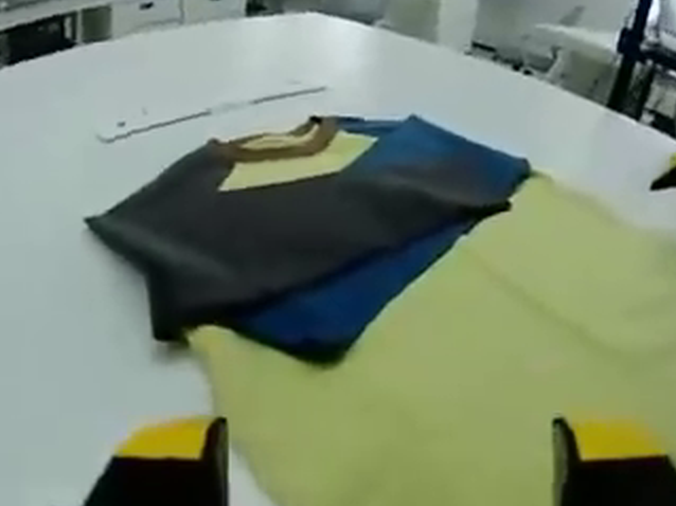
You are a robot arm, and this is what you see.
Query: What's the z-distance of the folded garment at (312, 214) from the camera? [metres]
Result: 0.317 m.
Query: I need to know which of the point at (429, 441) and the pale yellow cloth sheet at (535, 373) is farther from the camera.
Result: The pale yellow cloth sheet at (535, 373).
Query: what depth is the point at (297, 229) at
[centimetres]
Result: 30.0 cm.
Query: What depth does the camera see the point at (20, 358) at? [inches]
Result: 7.9 in.
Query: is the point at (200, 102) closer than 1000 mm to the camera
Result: Yes.
